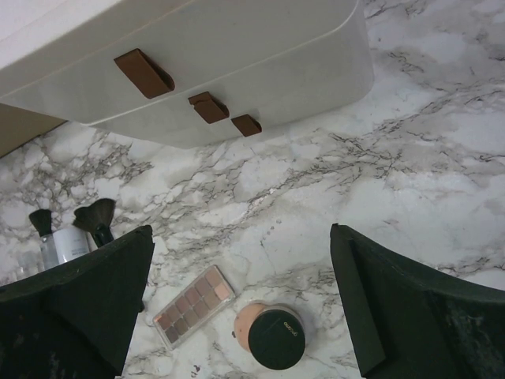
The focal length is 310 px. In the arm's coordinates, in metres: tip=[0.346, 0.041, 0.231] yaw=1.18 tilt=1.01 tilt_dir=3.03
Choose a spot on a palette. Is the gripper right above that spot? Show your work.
Palette: pixel (195, 305)
Going straight down, the gripper lands at: (332, 222)
Gap right in the image ≈ -0.183 m
Gap up in the image ≈ -0.108 m
Image right, in the arm's axes = (cos(yaw), sin(yaw)) = (cos(1.18), sin(1.18)) = (0.381, 0.925)
Image up, in the arm's axes = (-sin(yaw), cos(yaw)) = (-0.925, 0.381)
Move = gap right · image right + gap up · image up = -0.183 · (0.381, 0.925) + (-0.108) · (-0.925, 0.381) = (0.030, -0.210) m
Target = tip + move = (0.346, 0.041) + (0.030, -0.210) = (0.376, -0.169) m
Length of the move = √(0.030² + (-0.210)²) = 0.212 m
Lined up (within 0.02 m)? 0.212 ≥ 0.02, so no
